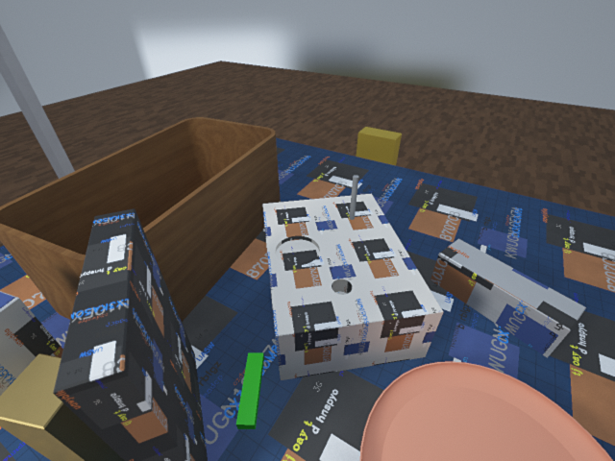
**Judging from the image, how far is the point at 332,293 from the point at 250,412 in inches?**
4.7

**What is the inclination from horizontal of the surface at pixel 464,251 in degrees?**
0

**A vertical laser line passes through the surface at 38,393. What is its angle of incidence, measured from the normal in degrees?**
0

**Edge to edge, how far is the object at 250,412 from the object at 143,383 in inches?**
1.0

